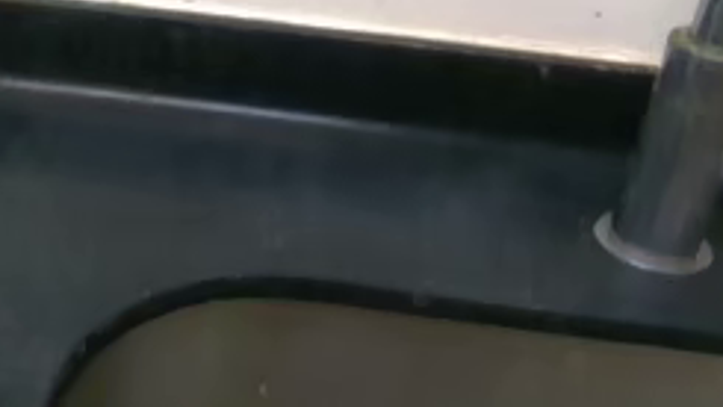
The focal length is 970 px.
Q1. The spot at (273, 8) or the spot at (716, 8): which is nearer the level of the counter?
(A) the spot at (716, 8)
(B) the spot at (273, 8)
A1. (B) the spot at (273, 8)

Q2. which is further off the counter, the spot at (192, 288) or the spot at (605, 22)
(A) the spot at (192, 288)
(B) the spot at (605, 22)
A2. (B) the spot at (605, 22)

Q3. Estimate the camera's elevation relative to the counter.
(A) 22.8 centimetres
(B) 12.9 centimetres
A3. (A) 22.8 centimetres

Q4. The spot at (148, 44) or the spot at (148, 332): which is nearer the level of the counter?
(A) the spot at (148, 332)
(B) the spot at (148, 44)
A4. (A) the spot at (148, 332)

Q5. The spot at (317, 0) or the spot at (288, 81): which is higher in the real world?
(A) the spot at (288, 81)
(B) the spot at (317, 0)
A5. (B) the spot at (317, 0)

